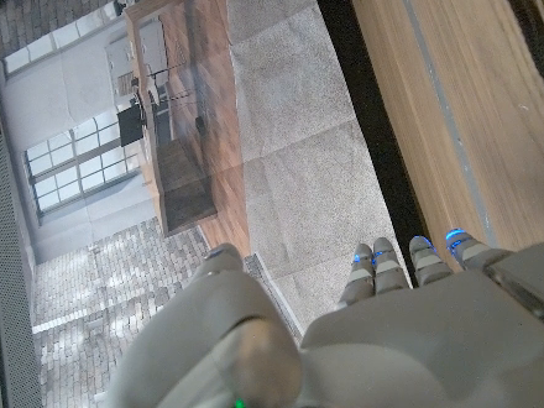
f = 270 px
### Is the surface at [320, 220] in excess of 20cm from the lens?
Yes

### Give the depth of the surface at [152, 184] relative to the camera.
62.1cm

### Distance from camera: which is greater, the surface at [244, 17] or the surface at [273, 280]?
The surface at [244, 17]

### From this vantage point, how far off is the surface at [327, 268]?
47.2cm

### So how far away from us is the surface at [324, 59] in this picture?
53.3cm

### Please give distance of the surface at [327, 268] from the surface at [320, 220].
8.0cm

